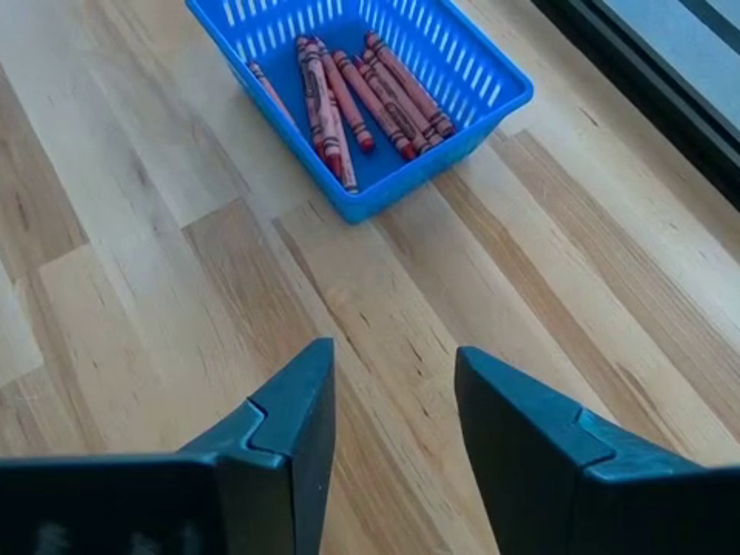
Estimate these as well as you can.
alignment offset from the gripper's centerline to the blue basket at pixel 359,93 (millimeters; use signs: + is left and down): (12, -54)
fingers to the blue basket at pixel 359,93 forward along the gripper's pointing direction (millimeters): 221
